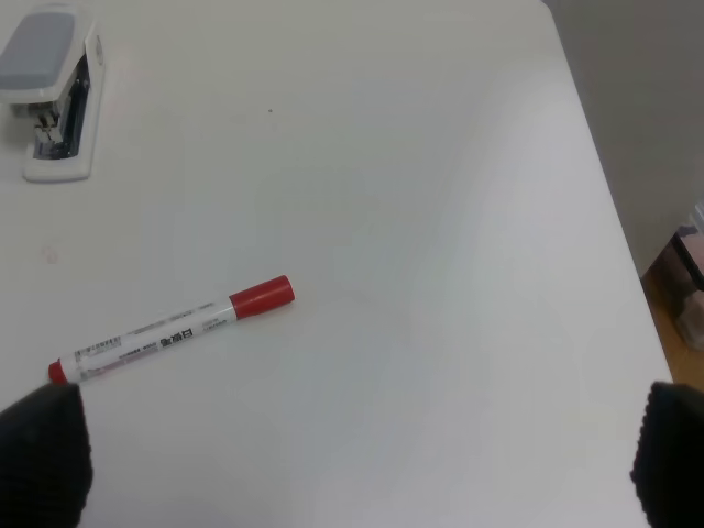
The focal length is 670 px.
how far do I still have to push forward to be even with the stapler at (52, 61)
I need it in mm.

368

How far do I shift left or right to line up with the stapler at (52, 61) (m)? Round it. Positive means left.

+0.19

